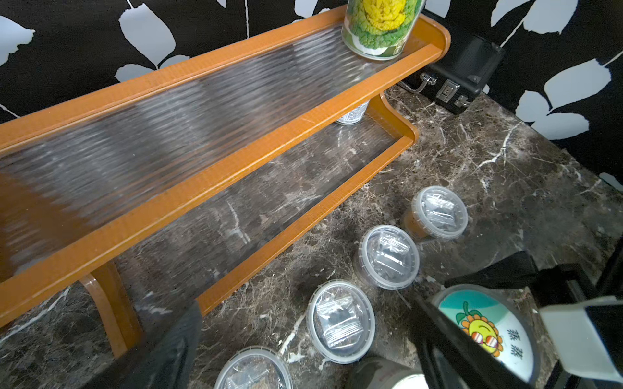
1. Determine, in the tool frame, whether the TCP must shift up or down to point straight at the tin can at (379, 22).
Up
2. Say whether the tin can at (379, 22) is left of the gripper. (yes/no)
No
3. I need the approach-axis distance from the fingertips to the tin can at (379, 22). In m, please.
About 0.223 m
